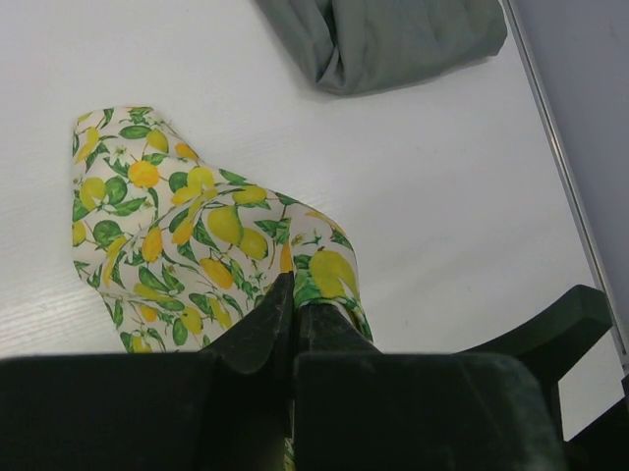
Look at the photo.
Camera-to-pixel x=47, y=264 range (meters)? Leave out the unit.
0.312
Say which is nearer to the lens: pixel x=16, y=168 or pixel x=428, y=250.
pixel x=16, y=168
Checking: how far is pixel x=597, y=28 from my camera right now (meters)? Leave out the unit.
0.458
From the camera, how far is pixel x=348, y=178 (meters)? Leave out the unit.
0.408
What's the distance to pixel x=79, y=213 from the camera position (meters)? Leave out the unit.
0.314
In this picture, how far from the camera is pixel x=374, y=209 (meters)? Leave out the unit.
0.415
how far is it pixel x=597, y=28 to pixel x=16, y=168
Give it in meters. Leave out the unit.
0.631
